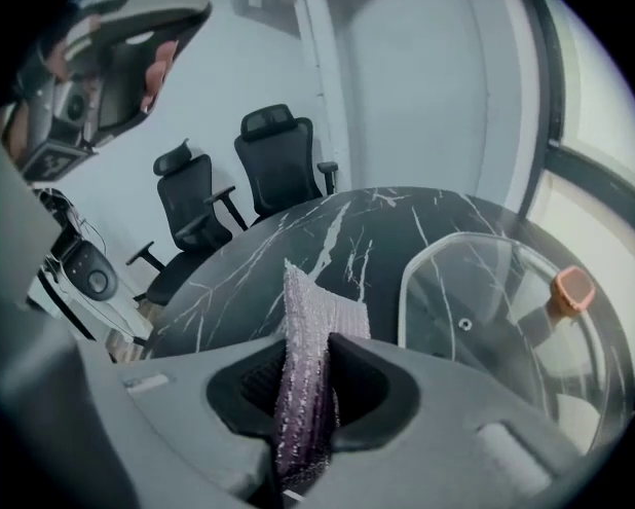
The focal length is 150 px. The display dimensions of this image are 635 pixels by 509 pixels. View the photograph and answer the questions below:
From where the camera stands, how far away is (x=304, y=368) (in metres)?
0.07

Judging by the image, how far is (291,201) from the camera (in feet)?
3.43

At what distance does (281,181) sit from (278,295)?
3.242 ft

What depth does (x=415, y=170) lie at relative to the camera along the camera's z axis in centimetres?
52.3

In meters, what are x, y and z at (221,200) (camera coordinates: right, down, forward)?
(-0.512, -0.291, 0.720)

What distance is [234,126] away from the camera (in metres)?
0.77

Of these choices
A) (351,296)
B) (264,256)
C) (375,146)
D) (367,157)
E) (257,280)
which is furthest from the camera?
(367,157)

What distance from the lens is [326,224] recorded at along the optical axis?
282 millimetres

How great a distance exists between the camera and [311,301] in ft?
0.33

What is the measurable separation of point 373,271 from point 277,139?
1.05m

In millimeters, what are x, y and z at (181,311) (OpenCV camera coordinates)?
(-194, 80, 170)

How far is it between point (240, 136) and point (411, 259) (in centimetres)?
116.4

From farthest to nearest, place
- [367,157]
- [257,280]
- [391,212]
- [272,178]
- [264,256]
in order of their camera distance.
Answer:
1. [272,178]
2. [367,157]
3. [391,212]
4. [264,256]
5. [257,280]

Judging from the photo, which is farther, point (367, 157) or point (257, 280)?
point (367, 157)

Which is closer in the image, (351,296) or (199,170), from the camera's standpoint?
(351,296)

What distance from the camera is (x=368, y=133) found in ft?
2.29

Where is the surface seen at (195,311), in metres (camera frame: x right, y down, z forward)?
(-0.163, 0.075, 0.168)

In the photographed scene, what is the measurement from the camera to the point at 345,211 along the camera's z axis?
1.035 ft

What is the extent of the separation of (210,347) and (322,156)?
1002 millimetres

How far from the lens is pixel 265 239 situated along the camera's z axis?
0.28 meters

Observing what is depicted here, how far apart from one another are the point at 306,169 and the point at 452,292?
1034 millimetres

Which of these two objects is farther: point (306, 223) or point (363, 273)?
point (306, 223)

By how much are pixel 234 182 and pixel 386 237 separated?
1.16m
